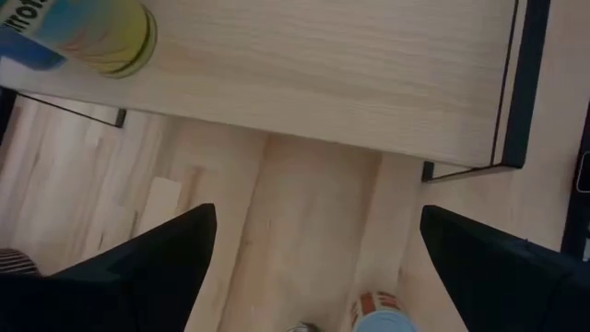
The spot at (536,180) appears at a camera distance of 334 mm.
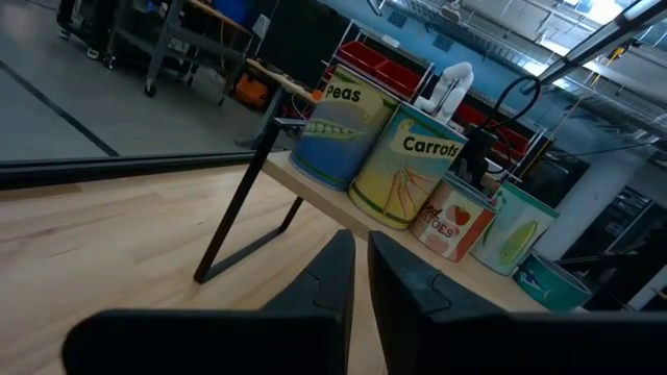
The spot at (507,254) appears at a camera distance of 355 mm.
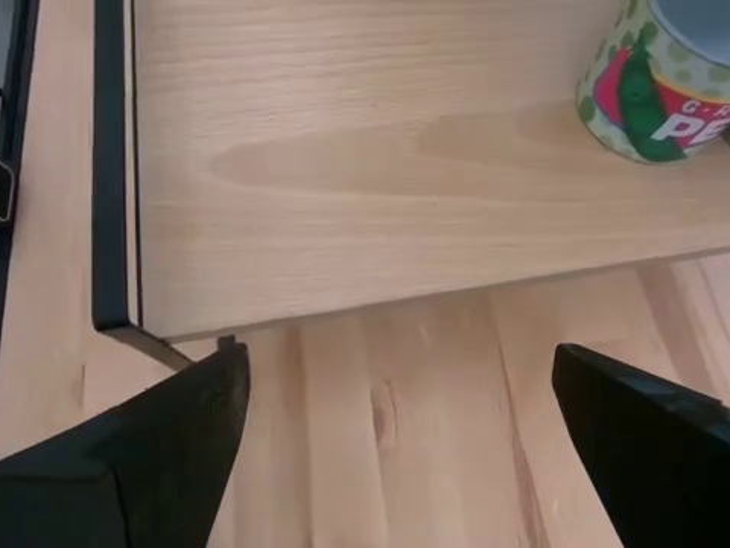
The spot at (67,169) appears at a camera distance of 368 mm.
